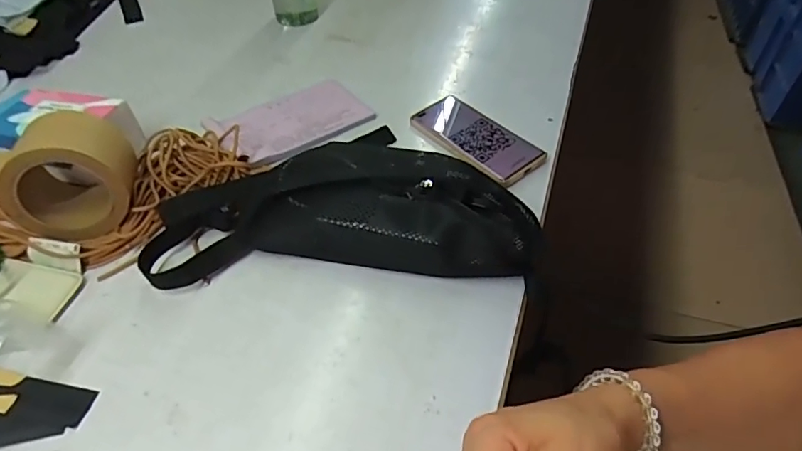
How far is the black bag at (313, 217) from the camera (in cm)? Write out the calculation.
Edges: (139, 253), (540, 238)
Actual size parallel to the image plane ≈ 39.9 cm
Size in pixels = sqrt((540 - 139)^2 + (253 - 238)^2) = 401 px
Focal length ≈ 490 px
Distance = focal length * actual size / size in pixels = 490 * 39.9 / 401 = 48.8 cm
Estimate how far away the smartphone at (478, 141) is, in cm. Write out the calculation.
Edges: (423, 108), (527, 173)
Actual size parallel to the image plane ≈ 15.0 cm
Size in pixels = sqrt((527 - 423)^2 + (173 - 108)^2) = 123 px
Distance = focal length * actual size / size in pixels = 490 * 15.0 / 123 = 59.8 cm
